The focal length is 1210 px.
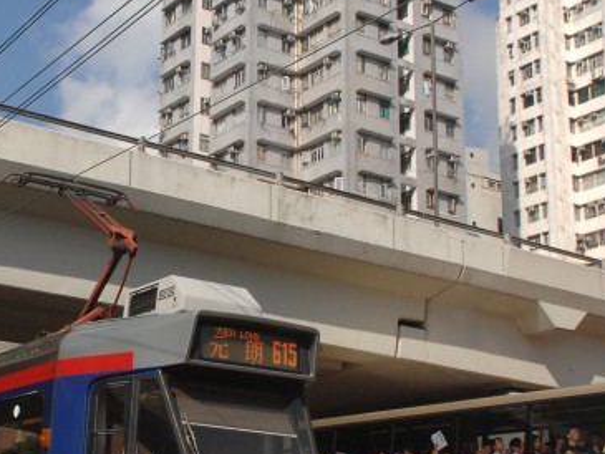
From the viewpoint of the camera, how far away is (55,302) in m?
20.7

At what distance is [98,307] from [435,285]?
36.7 feet

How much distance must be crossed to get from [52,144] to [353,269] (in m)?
7.15

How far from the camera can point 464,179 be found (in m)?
74.8

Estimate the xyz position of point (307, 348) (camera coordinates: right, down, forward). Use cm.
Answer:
(4, 121, 1211)

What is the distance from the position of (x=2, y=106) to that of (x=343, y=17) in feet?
183

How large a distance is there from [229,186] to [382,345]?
5.37m

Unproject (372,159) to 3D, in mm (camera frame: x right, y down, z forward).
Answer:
(3872, -3808, 70540)

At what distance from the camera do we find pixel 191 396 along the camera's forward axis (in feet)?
36.6

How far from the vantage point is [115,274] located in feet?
67.8

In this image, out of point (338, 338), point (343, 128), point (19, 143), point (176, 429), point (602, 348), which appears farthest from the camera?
point (343, 128)

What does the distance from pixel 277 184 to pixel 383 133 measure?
4987 centimetres

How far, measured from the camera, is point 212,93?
7594 cm

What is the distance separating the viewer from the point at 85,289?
2013 cm

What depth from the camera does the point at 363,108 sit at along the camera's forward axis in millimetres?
70782

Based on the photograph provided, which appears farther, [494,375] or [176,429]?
[494,375]

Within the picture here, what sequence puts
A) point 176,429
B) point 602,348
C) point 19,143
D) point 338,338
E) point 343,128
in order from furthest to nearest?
point 343,128, point 602,348, point 338,338, point 19,143, point 176,429

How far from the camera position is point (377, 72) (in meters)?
72.2

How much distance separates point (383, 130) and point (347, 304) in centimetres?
4789

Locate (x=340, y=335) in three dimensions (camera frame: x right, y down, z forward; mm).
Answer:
(712, 2097, 23587)

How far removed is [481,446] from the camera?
19478 millimetres

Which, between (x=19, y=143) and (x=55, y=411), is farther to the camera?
(x=19, y=143)

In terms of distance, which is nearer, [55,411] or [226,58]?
[55,411]
